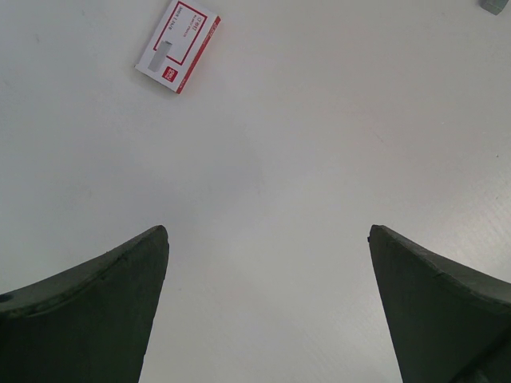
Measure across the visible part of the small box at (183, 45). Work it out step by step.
Real span ~ 4.1 cm
Opposite edges: (156, 30), (200, 55)
Span in the image = sqrt((200 - 156)**2 + (55 - 30)**2) = 51 px
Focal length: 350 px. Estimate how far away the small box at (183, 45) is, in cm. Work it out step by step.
Distance = focal length * real span / span in the image = 350 * 4.1 / 51 = 28.1 cm
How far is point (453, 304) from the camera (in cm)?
8.2
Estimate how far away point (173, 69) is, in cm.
27.0
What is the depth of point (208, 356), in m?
0.287
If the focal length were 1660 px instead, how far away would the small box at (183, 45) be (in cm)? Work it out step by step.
Distance = focal length * real span / span in the image = 1660 * 4.1 / 51 = 133.5 cm
